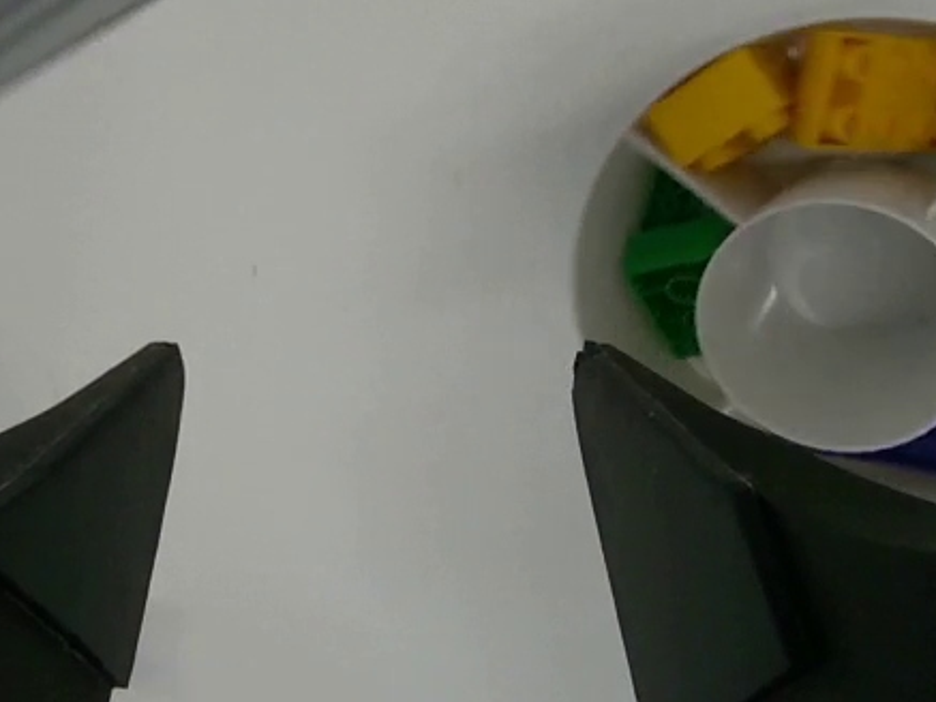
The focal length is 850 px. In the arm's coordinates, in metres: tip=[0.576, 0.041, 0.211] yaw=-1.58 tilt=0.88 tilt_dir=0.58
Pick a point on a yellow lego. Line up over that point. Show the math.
Yellow lego: at (874, 93)
Spot straight below the gripper: (644, 233)
Error right in the image ≈ 0.064 m
Error up in the image ≈ 0.046 m
Image right, in the arm's axes = (cos(yaw), sin(yaw)) = (cos(-1.58), sin(-1.58)) = (-0.009, -1.000)
Image up, in the arm's axes = (-sin(yaw), cos(yaw)) = (1.000, -0.009)
Move = error right × image right + error up × image up = 0.064 × (-0.009, -1.000) + 0.046 × (1.000, -0.009) = (0.045, -0.064) m
Goal = tip + move = (0.576, 0.041) + (0.045, -0.064) = (0.621, -0.023) m
Length of the move = √(0.045² + (-0.064)²) = 0.078 m
Already lined up (within 0.02 m)? 0.078 ≥ 0.02, so no
